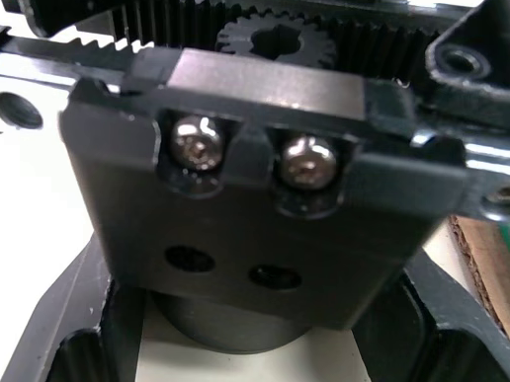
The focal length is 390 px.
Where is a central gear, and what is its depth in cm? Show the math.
Position in the image: (281, 38)
Edge pixels: (224, 28), (336, 47)
Apparent span = sqrt((336 - 224)^2 + (47 - 28)^2) = 114 px
Real span ≈ 1.5 cm
Distance = focal length * real span / apparent span = 390 * 1.5 / 114 = 5.1 cm
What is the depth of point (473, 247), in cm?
10.0
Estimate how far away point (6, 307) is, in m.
0.08
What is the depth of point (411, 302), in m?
0.06
